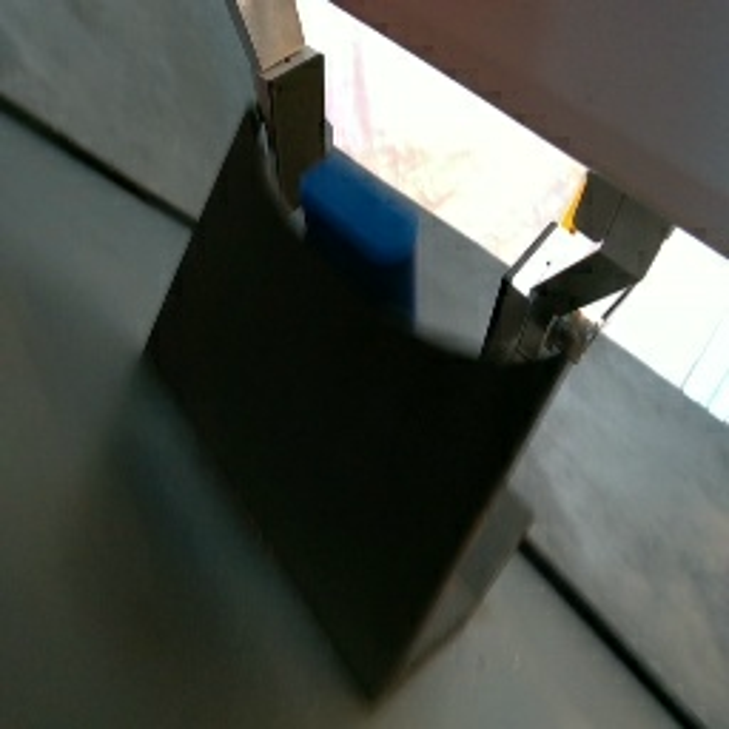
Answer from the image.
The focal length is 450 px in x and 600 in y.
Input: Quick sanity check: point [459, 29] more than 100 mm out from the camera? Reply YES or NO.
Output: NO
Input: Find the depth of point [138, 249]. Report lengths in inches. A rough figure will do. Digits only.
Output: 10
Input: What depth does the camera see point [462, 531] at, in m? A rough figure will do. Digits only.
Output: 0.10
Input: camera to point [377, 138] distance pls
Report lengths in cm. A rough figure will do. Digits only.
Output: 67
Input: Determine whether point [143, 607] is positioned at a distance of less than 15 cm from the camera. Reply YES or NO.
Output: YES
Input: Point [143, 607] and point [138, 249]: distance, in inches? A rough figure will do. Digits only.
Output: 8
